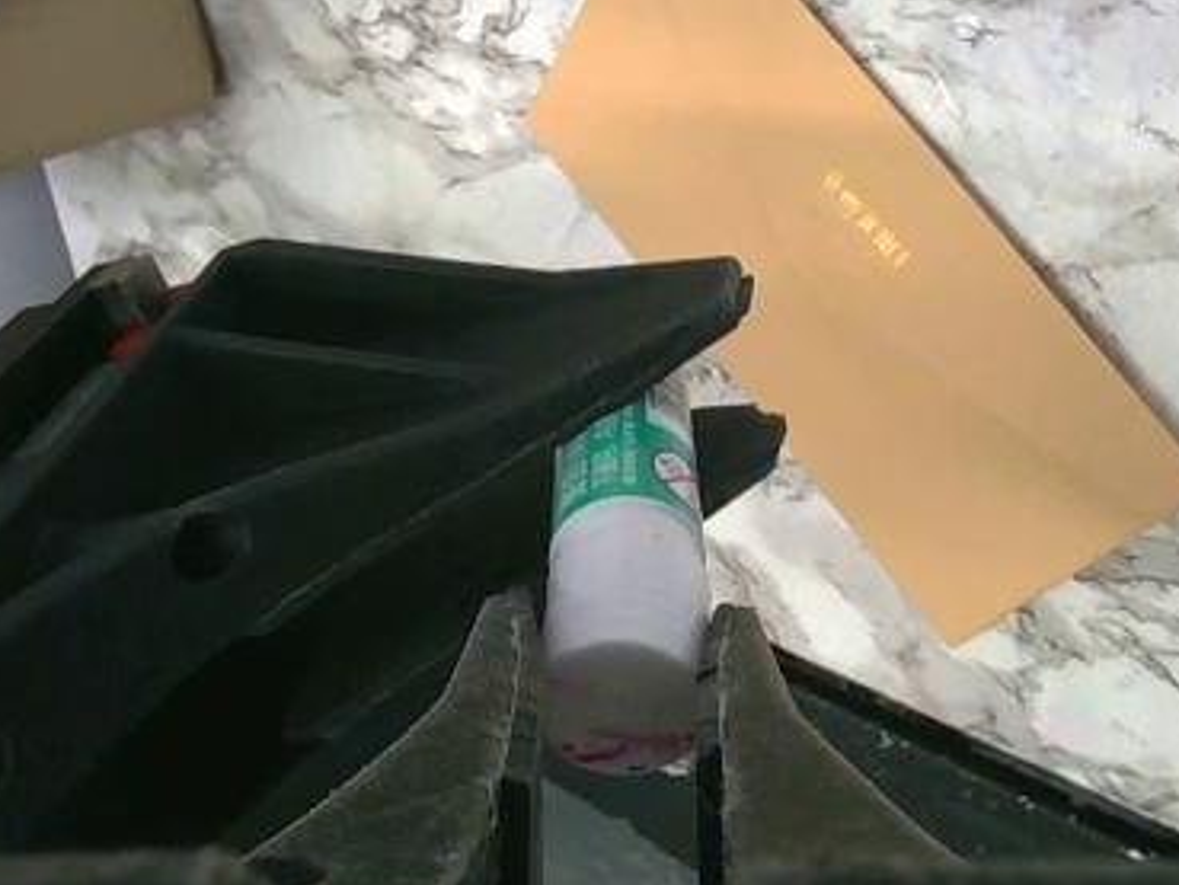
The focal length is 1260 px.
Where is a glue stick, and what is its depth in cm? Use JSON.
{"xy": [631, 599], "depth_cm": 13.7}
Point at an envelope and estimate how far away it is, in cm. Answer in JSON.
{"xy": [963, 423], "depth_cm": 34.5}
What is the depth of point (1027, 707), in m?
0.379
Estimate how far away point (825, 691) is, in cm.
44.0
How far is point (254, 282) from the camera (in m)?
0.188
